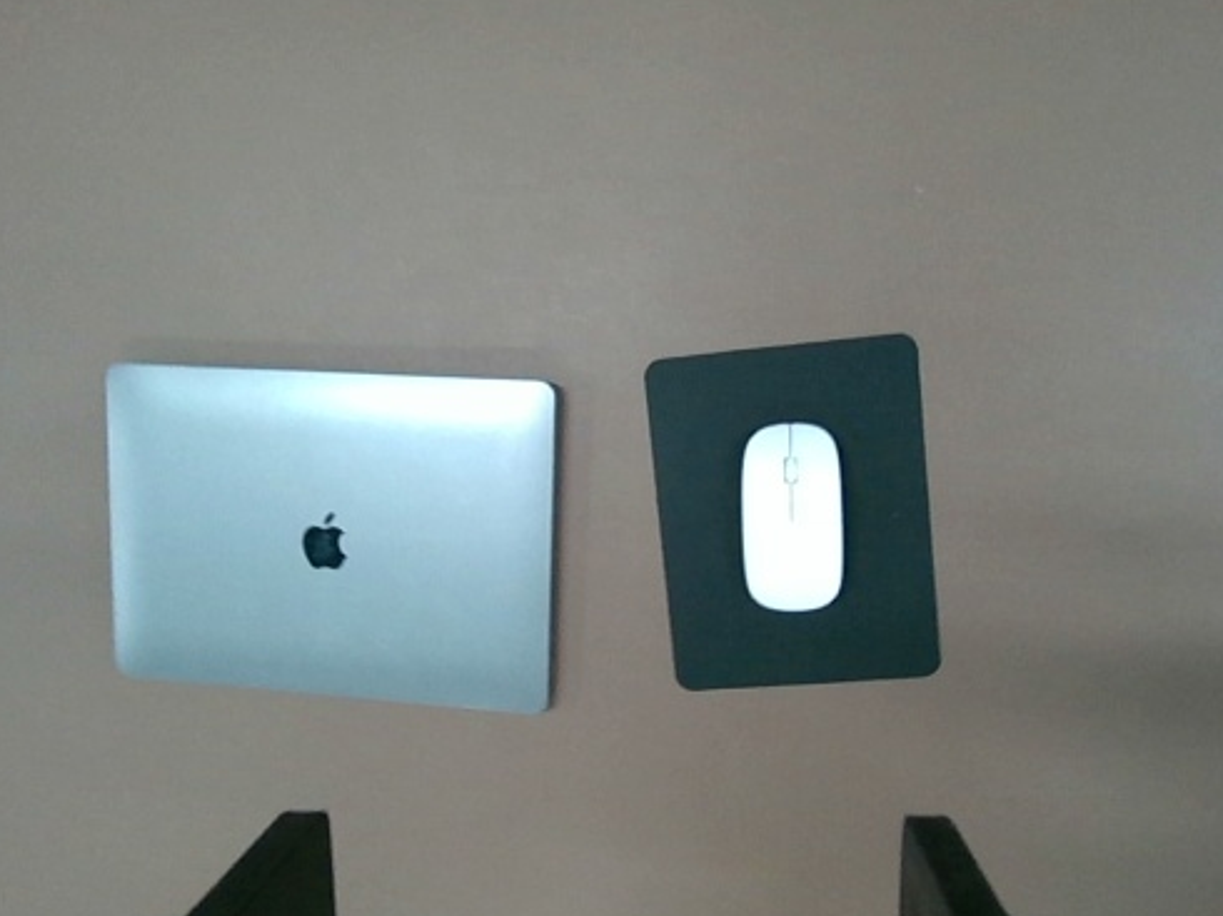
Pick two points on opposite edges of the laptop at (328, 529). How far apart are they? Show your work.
Actual span ≈ 21.0 cm
Opposite edges: (322, 692), (335, 372)
Apparent span = sqrt((335 - 322)^2 + (692 - 372)^2) = 320 px
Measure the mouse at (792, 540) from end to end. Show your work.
Actual span ≈ 11.2 cm
Opposite edges: (792, 423), (792, 610)
Apparent span = 610 - 423 = 187 px
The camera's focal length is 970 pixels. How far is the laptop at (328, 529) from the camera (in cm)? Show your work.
Depth = focal length * actual span / apparent span = 970 * 21.0 / 320 = 63.7 cm
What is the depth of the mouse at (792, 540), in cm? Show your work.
Depth = focal length * actual span / apparent span = 970 * 11.2 / 187 = 58.1 cm
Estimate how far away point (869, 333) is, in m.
0.575
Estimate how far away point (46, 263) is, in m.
0.639
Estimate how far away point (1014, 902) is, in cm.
60.2
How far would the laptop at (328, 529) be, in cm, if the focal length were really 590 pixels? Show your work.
Depth = focal length * actual span / apparent span = 590 * 21.0 / 320 = 38.7 cm
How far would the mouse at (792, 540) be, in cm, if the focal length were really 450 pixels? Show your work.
Depth = focal length * actual span / apparent span = 450 * 11.2 / 187 = 27.0 cm
